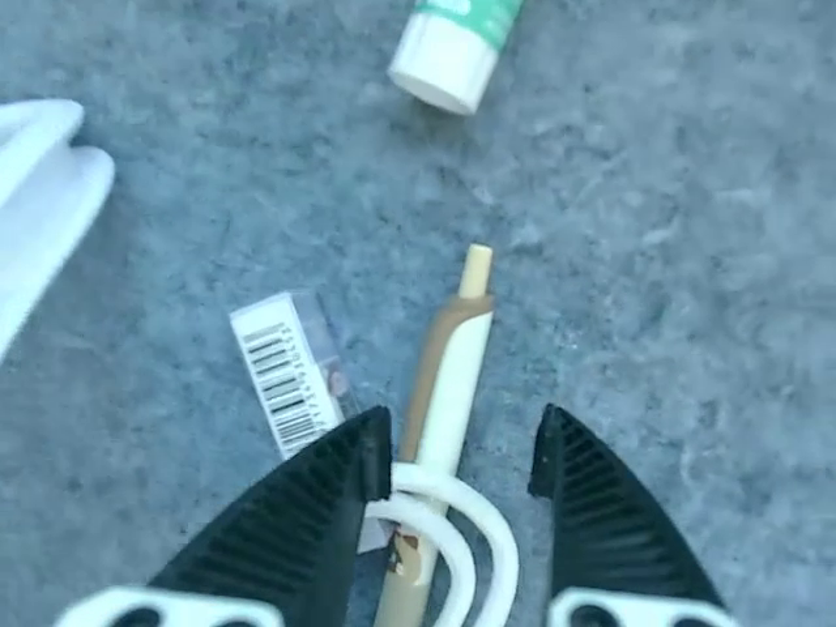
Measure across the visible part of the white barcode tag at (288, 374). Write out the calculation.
Real span ~ 2.0 cm
Opposite edges: (255, 387), (338, 355)
Span in pixels = sqrt((338 - 255)**2 + (387 - 355)**2) = 89 px
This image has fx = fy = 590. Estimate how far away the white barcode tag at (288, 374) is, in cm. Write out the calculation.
Depth = focal length * real span / span in pixels = 590 * 2.0 / 89 = 13.3 cm
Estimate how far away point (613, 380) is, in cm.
13.0
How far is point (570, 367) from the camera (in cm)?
13.2
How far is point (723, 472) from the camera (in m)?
0.127
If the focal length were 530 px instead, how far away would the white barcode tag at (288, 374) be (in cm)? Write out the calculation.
Depth = focal length * real span / span in pixels = 530 * 2.0 / 89 = 11.9 cm
